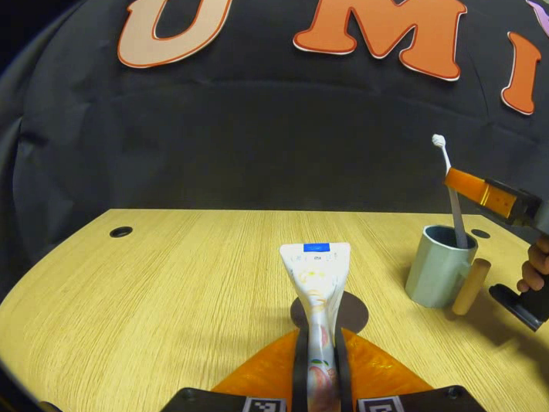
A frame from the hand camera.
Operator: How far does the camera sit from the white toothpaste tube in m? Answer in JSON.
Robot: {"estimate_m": 0.136}
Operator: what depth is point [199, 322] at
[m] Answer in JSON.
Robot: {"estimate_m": 0.239}
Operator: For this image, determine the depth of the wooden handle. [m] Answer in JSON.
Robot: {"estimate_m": 0.188}
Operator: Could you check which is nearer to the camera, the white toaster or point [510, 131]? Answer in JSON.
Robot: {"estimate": null}
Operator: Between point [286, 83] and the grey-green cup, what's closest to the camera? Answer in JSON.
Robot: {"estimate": "grey-green cup"}
